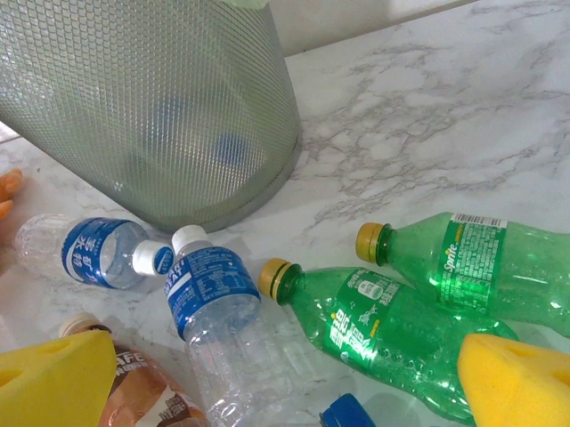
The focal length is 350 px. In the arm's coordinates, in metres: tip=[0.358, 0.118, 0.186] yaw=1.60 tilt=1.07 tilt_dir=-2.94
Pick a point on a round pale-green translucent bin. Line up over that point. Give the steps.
Round pale-green translucent bin: at (151, 98)
Where the gripper would land: (358, 411)
Offset right in the picture ≈ -0.090 m
Offset up in the picture ≈ 0.158 m
Picture right, in the arm's axes = (cos(yaw), sin(yaw)) = (cos(1.60), sin(1.60)) = (-0.029, 1.000)
Picture up, in the arm's axes = (-sin(yaw), cos(yaw)) = (-1.000, -0.029)
Move = offset right · picture right + offset up · picture up = -0.090 · (-0.029, 1.000) + 0.158 · (-1.000, -0.029) = (-0.155, -0.095) m
Target = tip + move = (0.358, 0.118) + (-0.155, -0.095) = (0.203, 0.023) m
Distance to move = √((-0.155)² + (-0.095)²) = 0.182 m
Lined up already (within 0.02 m)? 0.182 ≥ 0.02, so no
